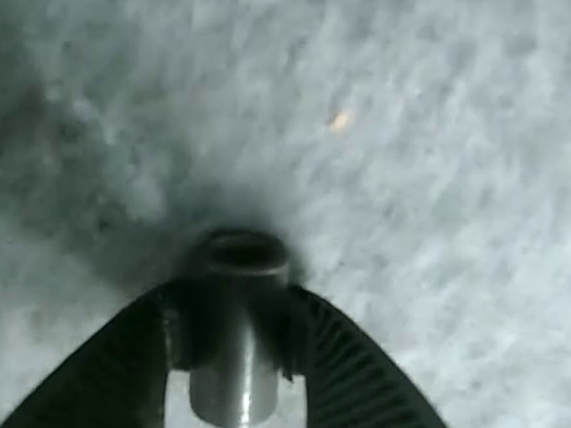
- Along the viewing direction, how far away is the surface at column 118, row 174?
- 4.2 inches
- Along the viewing direction, how far away is the sleeve at column 239, row 381?
- 4.4 inches
- Along the viewing direction, how far away is the surface at column 543, row 379?
- 5.0 inches
